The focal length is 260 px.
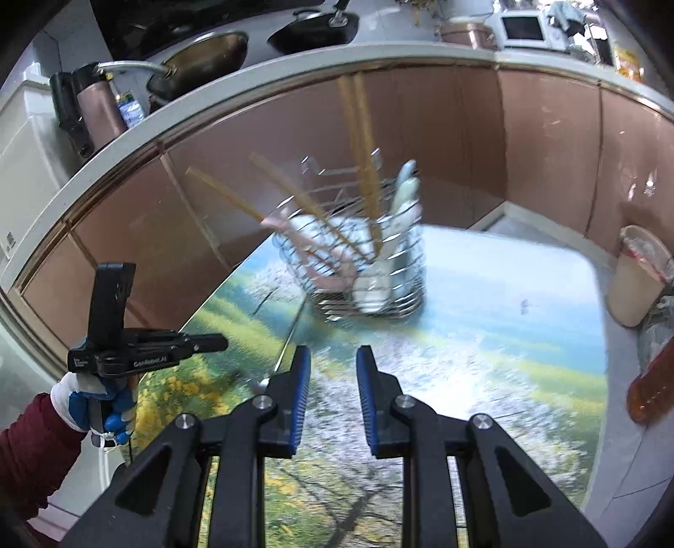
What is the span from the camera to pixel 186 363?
0.327 meters

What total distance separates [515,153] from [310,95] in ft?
2.995

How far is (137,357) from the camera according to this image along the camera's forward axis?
0.628ft

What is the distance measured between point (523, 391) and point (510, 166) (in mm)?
1103

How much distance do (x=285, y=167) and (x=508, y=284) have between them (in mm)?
455

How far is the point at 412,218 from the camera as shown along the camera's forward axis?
0.195 m

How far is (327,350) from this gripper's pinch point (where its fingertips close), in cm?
15.9

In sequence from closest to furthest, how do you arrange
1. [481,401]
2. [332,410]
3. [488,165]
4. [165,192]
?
[481,401] → [332,410] → [165,192] → [488,165]

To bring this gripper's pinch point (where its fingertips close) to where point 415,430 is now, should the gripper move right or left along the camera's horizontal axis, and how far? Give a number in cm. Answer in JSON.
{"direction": "right", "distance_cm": 2.3}

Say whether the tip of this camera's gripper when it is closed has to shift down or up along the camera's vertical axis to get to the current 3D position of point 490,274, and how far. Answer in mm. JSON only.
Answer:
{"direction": "up", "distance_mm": 49}

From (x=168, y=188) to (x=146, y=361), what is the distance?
345 mm

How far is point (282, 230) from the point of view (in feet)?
0.697

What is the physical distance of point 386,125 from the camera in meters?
0.541

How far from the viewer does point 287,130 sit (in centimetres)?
44.8

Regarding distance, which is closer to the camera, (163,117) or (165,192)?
(163,117)

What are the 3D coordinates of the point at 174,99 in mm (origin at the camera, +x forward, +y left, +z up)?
(475, 441, 512)

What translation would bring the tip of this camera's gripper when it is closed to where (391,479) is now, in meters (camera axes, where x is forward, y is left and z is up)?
(0.036, -0.047, -0.124)

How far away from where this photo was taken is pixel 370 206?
234 millimetres

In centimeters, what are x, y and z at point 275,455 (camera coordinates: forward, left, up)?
(6.6, 1.8, -5.3)

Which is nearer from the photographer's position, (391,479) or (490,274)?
(391,479)

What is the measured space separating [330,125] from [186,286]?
46.9 centimetres

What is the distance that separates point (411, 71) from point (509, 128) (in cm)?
59.3

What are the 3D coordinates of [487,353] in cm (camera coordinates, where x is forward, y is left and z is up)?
(21.8, -15.3, -6.9)

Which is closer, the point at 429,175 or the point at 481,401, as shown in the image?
the point at 481,401

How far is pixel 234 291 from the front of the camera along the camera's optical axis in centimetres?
41.9

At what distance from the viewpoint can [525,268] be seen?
0.891 feet

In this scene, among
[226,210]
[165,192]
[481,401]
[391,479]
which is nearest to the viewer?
[391,479]
